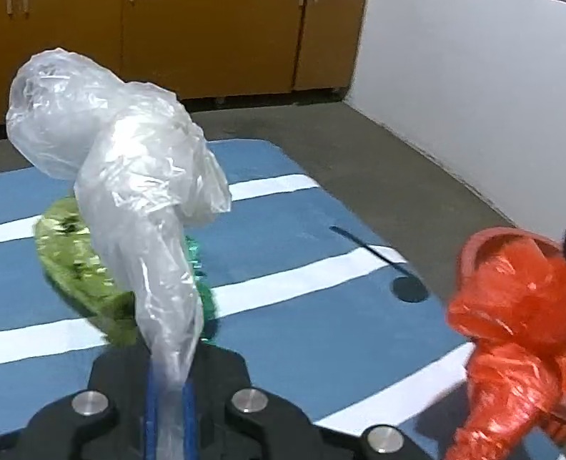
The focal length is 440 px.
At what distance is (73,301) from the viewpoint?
0.298 m

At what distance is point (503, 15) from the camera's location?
136.4 centimetres

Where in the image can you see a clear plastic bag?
[121,179]

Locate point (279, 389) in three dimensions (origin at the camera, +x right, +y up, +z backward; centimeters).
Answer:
(0.2, -10.5, -27.9)

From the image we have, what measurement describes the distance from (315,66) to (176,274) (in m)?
2.053

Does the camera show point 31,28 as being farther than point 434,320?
Yes

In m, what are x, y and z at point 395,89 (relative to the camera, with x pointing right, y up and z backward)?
(0.553, 0.637, -1.947)

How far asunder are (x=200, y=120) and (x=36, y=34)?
2.468 ft

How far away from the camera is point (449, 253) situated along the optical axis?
4.443ft

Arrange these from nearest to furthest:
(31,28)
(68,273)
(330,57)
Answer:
(68,273)
(31,28)
(330,57)

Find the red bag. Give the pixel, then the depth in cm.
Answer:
(514, 344), 20.2 cm

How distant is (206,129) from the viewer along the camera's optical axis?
1711 mm

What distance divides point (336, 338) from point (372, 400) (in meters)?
0.058

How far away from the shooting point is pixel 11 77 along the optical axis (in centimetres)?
127.9

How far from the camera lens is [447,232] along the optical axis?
1446mm

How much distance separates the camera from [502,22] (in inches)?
54.30

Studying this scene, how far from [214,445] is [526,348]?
19.0cm

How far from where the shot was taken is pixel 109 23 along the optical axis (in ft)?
4.504

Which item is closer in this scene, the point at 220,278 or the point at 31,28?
the point at 220,278
